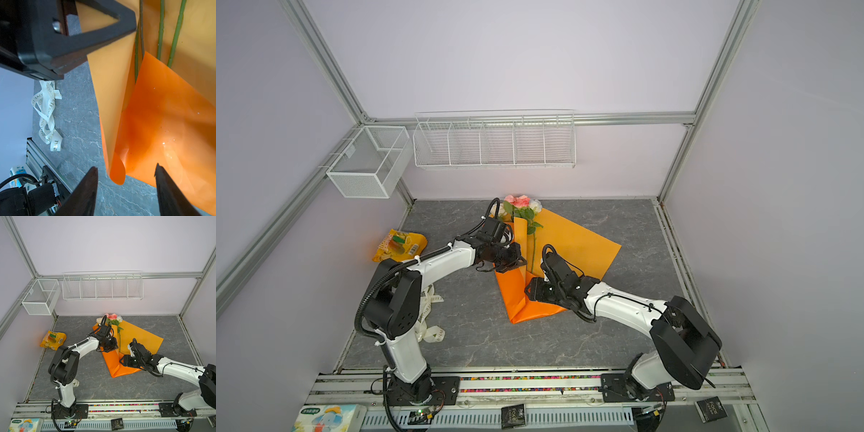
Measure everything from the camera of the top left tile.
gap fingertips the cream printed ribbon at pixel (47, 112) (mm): 389
